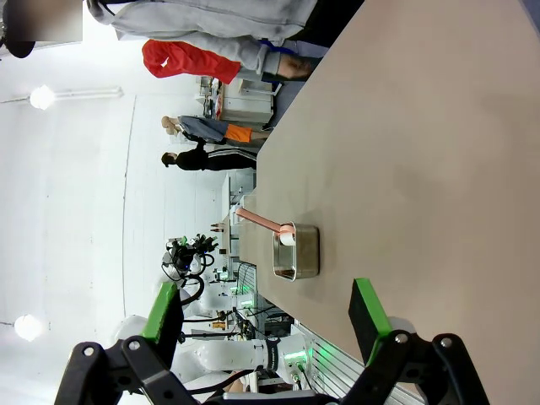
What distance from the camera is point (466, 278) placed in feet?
0.828

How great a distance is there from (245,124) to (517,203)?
461.1 centimetres

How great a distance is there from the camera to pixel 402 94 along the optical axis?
35.8cm

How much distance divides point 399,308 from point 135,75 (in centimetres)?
553.2

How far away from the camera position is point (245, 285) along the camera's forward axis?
2.642m

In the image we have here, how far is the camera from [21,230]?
4.025m

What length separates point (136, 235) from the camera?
4715 millimetres

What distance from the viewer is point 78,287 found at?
13.962 feet

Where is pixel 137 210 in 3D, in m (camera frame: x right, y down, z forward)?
(-2.222, 0.047, 4.763)

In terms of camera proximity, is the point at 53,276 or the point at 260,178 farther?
the point at 53,276

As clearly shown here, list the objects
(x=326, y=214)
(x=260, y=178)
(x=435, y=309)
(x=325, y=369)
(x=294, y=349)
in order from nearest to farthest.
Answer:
(x=435, y=309) < (x=326, y=214) < (x=325, y=369) < (x=294, y=349) < (x=260, y=178)

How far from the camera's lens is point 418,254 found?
0.330m

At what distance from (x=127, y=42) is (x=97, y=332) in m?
4.713

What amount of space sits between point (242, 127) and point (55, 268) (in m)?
3.868

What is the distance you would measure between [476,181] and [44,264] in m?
5.650

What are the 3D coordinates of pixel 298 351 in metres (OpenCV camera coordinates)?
(0.097, 0.510, 1.005)

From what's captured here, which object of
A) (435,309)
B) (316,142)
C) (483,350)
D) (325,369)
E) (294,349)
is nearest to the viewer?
(483,350)

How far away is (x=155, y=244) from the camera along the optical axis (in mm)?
4804

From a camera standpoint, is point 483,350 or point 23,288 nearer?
point 483,350

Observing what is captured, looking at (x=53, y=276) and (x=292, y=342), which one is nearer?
(x=292, y=342)

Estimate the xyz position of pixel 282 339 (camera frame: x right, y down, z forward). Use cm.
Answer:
(4.1, 48.3, 105.3)

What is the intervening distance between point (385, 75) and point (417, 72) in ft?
0.246

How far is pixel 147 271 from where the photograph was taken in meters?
4.710
